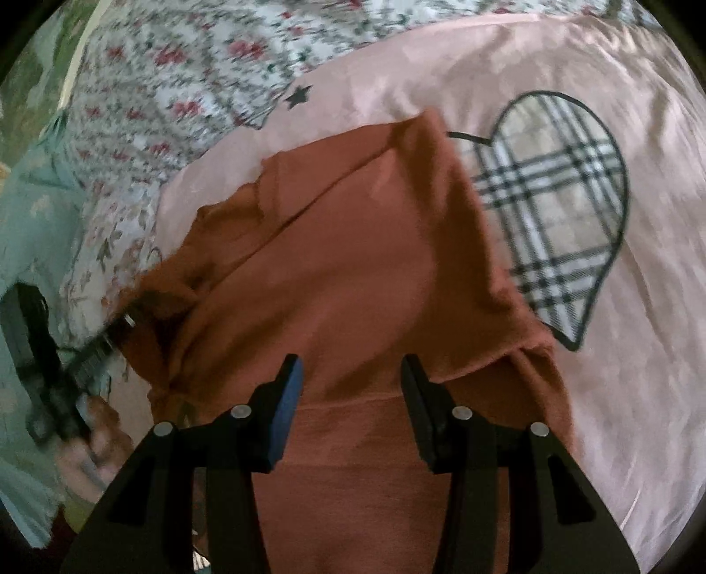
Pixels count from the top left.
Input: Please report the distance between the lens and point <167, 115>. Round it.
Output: 28 centimetres
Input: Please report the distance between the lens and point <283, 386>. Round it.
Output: 10 centimetres
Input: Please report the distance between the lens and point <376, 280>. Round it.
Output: 20 centimetres
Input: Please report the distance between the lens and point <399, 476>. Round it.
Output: 15 centimetres
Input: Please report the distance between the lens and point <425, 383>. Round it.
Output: 9 centimetres
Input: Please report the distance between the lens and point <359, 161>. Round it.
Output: 22 centimetres
